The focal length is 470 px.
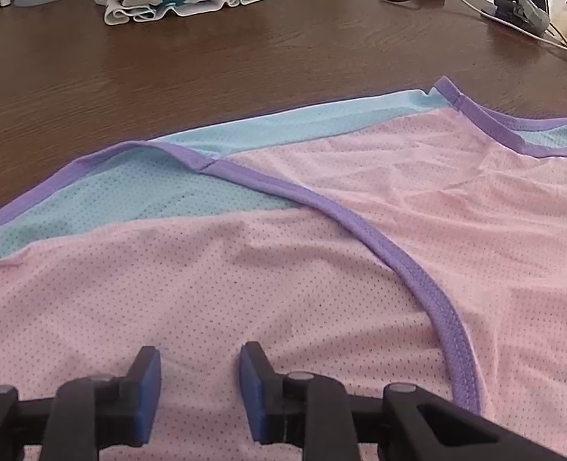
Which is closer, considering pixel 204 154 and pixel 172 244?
pixel 172 244

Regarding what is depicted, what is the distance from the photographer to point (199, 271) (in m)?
0.196

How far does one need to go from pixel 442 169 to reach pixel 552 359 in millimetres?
127

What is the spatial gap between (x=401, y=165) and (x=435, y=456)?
21.1cm

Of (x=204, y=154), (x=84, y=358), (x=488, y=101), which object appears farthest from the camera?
(x=488, y=101)

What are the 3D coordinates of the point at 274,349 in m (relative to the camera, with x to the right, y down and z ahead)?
(-0.003, 0.045, 0.173)

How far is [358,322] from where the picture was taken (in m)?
0.184

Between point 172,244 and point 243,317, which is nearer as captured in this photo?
point 243,317

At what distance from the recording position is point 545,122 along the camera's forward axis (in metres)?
0.319

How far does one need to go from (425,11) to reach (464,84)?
187mm

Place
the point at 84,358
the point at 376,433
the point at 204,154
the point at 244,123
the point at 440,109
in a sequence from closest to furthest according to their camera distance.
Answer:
the point at 376,433, the point at 84,358, the point at 204,154, the point at 244,123, the point at 440,109

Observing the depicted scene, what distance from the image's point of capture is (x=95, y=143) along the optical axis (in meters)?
0.262

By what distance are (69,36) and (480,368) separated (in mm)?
424

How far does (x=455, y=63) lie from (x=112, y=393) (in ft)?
1.308

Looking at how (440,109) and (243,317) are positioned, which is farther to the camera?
(440,109)

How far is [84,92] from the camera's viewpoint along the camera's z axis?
12.01 inches

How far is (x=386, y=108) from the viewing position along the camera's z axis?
302 mm

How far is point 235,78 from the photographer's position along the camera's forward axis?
327 millimetres

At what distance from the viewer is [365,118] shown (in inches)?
11.44

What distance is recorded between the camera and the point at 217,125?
0.282 m

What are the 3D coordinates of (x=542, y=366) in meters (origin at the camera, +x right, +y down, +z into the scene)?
(0.115, 0.056, 0.175)

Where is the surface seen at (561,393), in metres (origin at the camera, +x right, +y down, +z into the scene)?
(0.122, 0.066, 0.166)

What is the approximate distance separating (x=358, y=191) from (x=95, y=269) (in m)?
0.137
